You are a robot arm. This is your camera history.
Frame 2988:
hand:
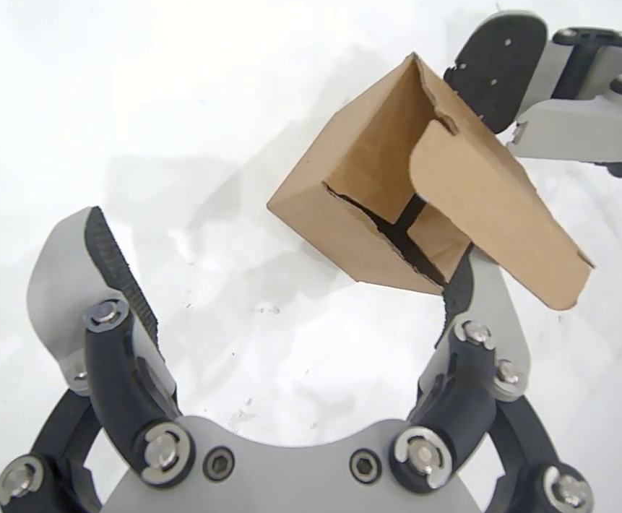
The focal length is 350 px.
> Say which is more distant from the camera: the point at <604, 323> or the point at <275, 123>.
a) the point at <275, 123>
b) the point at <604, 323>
b)
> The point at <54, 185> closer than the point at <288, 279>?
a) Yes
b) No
a)
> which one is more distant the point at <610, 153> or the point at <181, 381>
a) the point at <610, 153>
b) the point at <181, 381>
b)
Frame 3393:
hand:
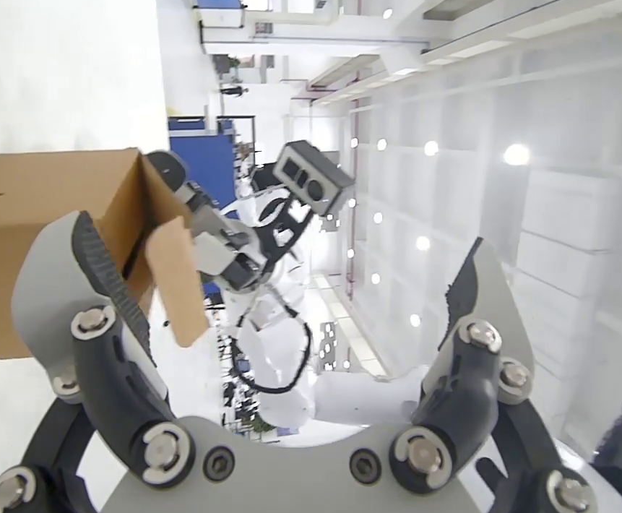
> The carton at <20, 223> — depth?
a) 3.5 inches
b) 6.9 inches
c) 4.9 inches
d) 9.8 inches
c)
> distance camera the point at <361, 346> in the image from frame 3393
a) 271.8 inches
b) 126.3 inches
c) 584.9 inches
a)
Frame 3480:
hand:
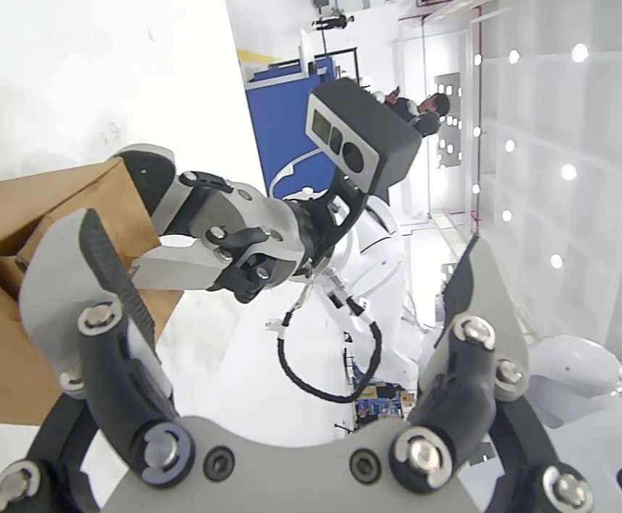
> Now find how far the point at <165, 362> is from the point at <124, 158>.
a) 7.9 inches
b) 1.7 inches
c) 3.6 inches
a)
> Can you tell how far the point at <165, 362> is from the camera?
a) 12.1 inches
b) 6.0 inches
a)
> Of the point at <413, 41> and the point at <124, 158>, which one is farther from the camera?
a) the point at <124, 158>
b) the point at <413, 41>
b)
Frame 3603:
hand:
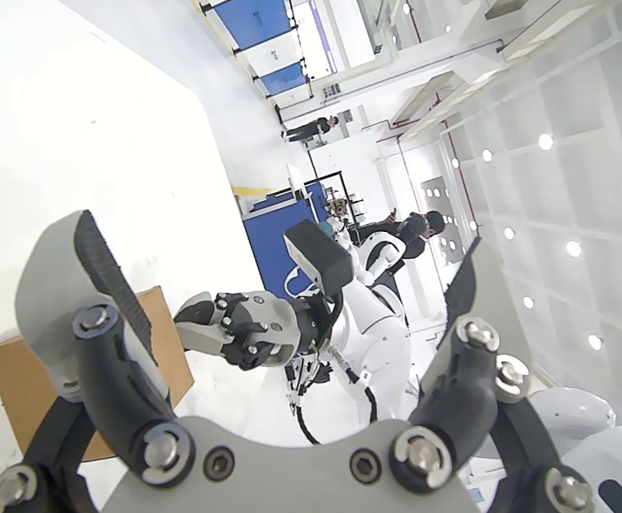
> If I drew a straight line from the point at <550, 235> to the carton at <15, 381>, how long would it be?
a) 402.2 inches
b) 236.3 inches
b)
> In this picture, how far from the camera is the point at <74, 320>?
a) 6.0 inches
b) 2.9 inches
b)
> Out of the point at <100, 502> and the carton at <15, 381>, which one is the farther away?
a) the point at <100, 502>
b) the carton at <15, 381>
a)
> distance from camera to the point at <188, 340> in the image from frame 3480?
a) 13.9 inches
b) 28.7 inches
a)
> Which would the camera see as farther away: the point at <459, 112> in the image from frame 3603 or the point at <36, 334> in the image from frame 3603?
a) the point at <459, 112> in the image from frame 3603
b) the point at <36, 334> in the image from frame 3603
a)
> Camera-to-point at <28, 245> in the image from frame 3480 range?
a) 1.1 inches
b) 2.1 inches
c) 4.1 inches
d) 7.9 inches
c)
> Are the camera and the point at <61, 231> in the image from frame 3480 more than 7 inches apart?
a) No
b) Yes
a)
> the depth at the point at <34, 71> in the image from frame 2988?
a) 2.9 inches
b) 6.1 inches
b)
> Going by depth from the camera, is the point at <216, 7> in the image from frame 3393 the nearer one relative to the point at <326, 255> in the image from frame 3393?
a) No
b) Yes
b)
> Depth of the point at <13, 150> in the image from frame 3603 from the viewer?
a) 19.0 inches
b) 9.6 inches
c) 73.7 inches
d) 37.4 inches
b)
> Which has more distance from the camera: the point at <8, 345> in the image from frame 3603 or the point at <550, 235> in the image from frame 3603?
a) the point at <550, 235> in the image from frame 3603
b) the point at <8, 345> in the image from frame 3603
a)
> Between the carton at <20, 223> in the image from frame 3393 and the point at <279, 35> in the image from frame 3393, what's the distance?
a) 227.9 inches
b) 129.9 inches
a)
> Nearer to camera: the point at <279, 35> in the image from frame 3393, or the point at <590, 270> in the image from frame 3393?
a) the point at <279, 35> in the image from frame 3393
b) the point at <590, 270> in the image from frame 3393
b)
